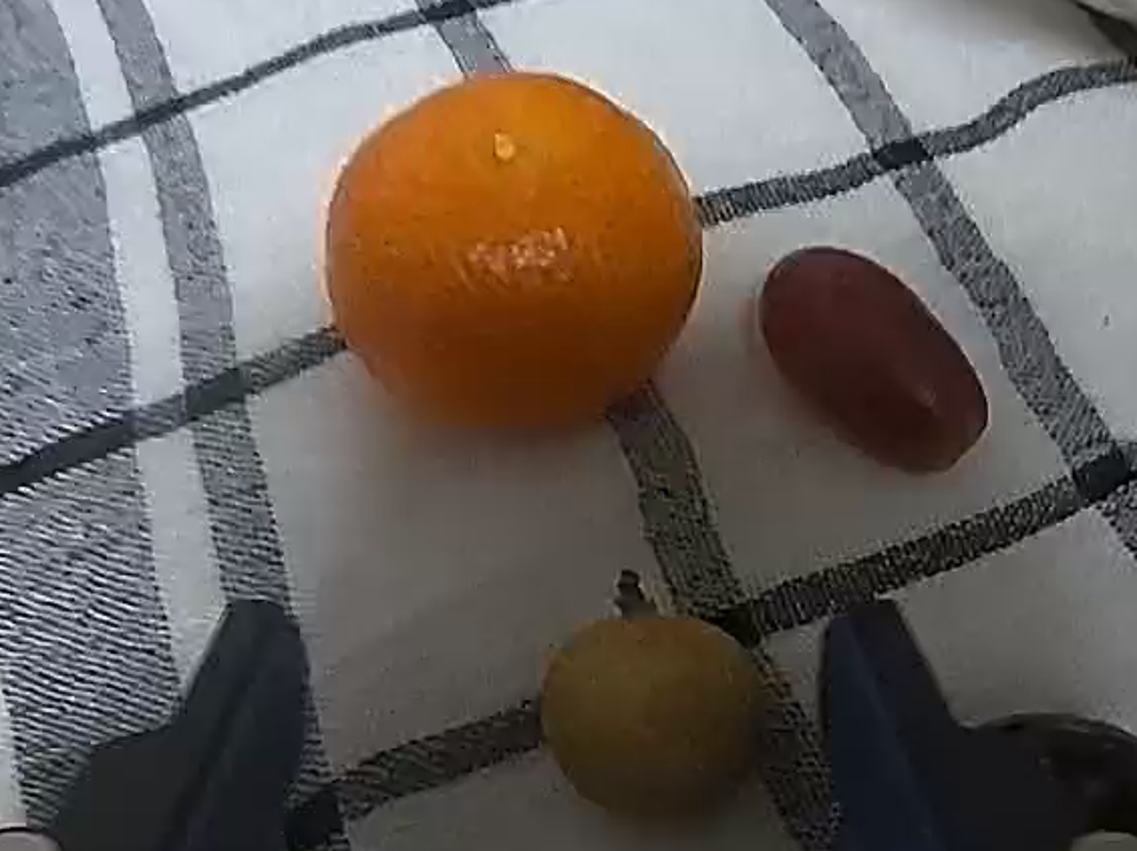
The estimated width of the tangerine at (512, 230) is 0.045 m.
